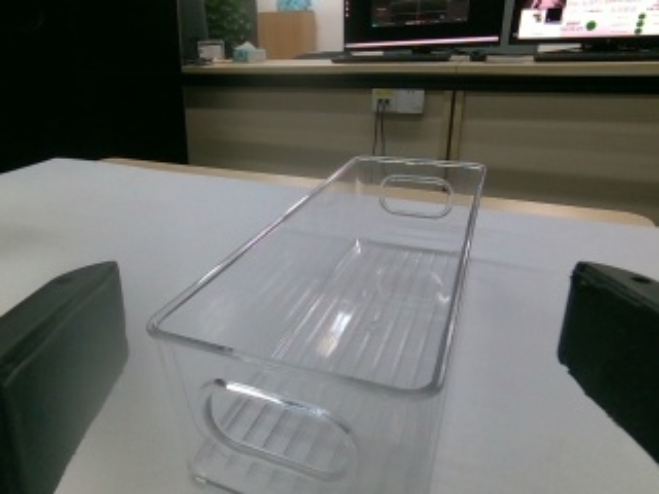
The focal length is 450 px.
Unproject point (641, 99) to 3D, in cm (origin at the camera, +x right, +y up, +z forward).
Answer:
(86.7, 41.1, 129.9)

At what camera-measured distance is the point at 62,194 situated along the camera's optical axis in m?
0.515

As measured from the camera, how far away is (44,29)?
142.9cm

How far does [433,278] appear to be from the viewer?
0.328 metres

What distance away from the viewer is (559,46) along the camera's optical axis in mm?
1591

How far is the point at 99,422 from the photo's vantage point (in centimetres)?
20.4

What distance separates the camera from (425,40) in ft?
5.720

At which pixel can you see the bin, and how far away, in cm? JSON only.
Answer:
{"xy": [349, 309], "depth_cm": 29.4}

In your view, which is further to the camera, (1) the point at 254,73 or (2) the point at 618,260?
(1) the point at 254,73

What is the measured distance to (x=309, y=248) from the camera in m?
0.285

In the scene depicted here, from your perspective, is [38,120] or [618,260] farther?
[38,120]

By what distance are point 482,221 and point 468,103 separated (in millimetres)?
1161

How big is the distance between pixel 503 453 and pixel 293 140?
5.257 ft

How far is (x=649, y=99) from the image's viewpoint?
4.242 ft

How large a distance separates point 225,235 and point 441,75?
45.67 inches

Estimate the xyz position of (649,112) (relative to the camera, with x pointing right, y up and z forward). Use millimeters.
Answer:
(894, 378, 1306)

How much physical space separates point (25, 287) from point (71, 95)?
4.885 ft

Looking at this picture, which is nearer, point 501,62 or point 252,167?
point 501,62
